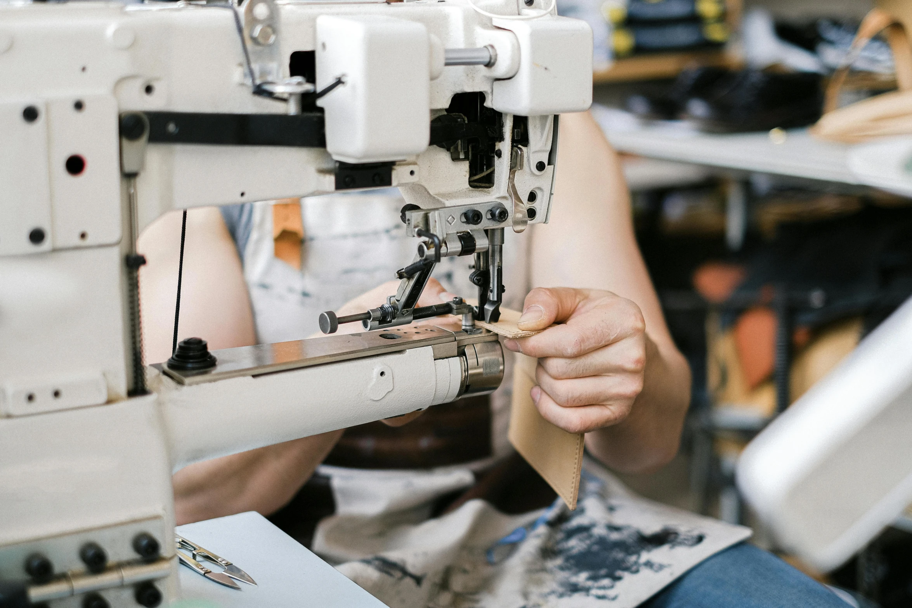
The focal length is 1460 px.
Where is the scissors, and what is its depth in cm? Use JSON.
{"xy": [214, 559], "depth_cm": 101.4}
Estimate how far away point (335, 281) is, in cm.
131.1
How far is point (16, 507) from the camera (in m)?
0.882
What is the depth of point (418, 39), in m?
0.928
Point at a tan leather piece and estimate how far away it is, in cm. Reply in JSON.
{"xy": [543, 436], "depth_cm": 115.3}
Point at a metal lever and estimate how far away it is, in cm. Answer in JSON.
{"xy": [395, 319], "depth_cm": 103.6}
